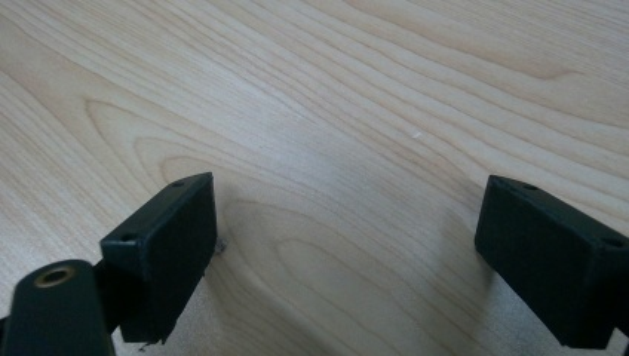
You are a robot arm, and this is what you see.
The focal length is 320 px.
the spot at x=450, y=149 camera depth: 11.7 cm.
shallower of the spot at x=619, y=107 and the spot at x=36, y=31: The spot at x=619, y=107.
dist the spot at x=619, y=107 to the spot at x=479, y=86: 5.3 cm.
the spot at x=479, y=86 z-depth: 13.0 cm.
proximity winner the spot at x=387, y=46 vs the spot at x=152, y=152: The spot at x=152, y=152.
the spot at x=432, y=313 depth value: 9.3 cm.
